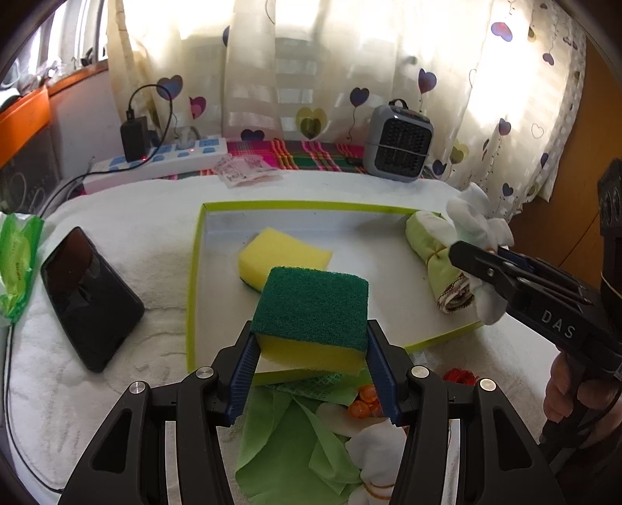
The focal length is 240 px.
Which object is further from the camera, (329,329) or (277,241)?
(277,241)

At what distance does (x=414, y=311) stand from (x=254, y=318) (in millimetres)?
151

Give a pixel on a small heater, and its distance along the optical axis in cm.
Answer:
(400,144), 34.0 cm

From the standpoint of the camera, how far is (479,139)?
0.478m

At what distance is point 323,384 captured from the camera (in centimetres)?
13.9

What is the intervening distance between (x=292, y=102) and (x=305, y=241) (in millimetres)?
309

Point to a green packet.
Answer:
[18,256]

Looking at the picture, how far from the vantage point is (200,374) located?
0.238 ft

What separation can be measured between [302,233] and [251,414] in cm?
16.8

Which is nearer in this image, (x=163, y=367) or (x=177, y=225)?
(x=163, y=367)

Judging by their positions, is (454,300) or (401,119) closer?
(454,300)

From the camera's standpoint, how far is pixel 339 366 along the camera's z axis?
10.8 centimetres

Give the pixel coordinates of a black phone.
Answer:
(89, 307)

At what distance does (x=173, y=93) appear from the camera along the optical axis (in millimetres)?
258

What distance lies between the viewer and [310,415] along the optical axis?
121mm

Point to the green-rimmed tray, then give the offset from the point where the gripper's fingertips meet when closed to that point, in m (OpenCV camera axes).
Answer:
[193, 272], offset (-0.079, -0.029, 0.018)

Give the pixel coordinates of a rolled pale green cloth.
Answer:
[435, 253]

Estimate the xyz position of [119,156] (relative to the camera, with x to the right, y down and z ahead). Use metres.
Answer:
(-0.327, -0.185, 0.282)

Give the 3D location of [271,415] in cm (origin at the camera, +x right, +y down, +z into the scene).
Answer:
(-2.4, 9.5, 12.7)

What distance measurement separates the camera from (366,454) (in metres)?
0.095

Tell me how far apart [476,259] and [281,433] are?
0.542 ft

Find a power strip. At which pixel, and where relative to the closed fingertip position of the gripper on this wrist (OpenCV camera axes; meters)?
(163, 161), offset (-0.215, -0.185, 0.151)

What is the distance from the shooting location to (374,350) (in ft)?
0.304
